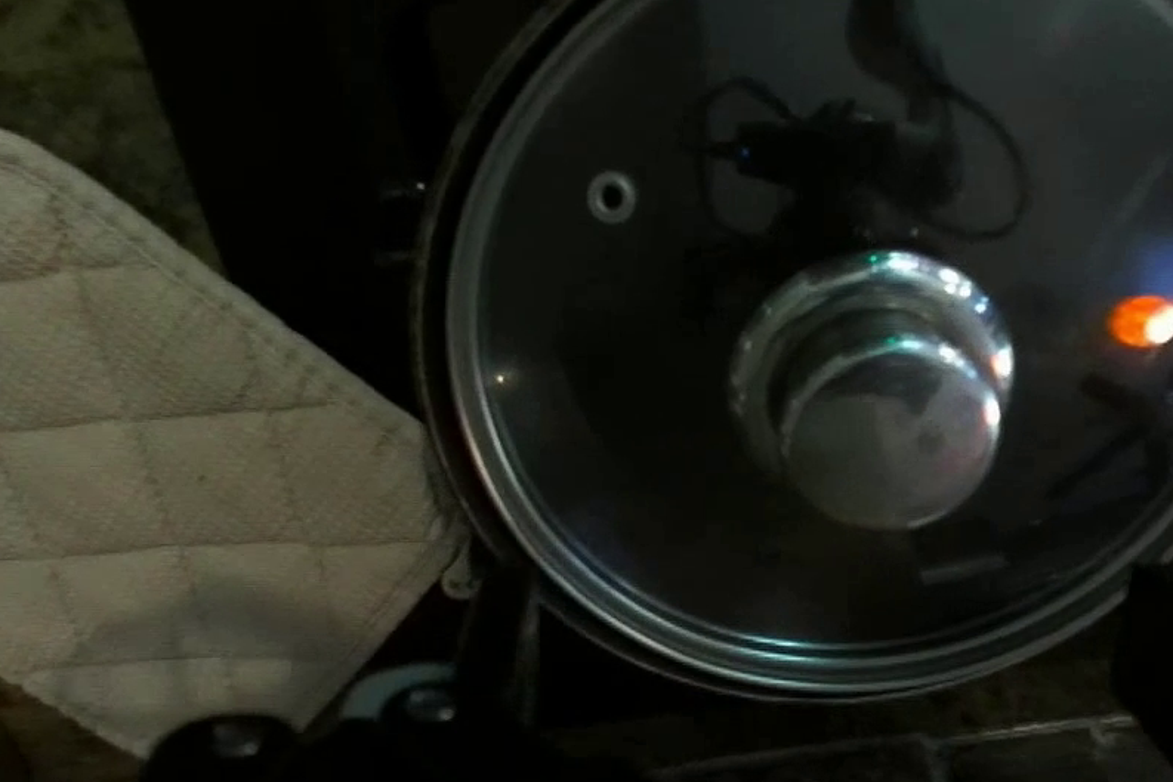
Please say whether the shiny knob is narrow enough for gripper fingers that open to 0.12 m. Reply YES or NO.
YES

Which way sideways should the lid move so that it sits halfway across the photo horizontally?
left

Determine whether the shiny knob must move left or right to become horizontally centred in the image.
left

